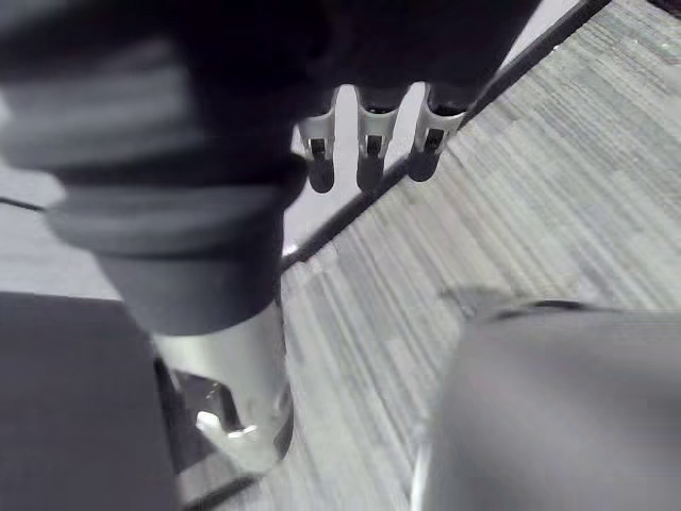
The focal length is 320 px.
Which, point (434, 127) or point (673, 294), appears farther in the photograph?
point (673, 294)

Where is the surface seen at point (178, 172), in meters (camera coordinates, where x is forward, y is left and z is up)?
(0.045, 0.021, 0.013)

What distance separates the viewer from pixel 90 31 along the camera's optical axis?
0.114 feet

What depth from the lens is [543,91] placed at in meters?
0.635

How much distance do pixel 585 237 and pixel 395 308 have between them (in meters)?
0.388

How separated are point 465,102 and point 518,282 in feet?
2.050

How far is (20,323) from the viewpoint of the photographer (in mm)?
564

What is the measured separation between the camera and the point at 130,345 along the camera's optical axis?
0.689 meters

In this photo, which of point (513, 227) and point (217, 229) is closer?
point (217, 229)

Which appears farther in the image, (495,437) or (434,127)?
(495,437)

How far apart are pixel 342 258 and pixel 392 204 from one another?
0.194 m

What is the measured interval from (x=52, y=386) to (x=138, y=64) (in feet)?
2.348

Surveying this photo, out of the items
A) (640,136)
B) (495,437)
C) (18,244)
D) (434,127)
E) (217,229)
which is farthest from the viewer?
(640,136)

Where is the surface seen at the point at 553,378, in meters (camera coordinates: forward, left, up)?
(0.185, -0.129, -0.064)

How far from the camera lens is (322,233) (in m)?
0.723

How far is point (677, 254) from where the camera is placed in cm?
50.8

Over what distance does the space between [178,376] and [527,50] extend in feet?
2.390

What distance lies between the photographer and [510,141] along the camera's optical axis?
0.695 meters

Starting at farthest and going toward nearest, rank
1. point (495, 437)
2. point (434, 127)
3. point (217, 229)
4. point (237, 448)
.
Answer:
point (495, 437) > point (434, 127) > point (237, 448) > point (217, 229)

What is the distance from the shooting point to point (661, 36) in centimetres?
52.1

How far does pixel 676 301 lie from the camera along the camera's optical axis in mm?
497

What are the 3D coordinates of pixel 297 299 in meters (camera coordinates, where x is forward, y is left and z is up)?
(0.933, 0.097, -0.095)
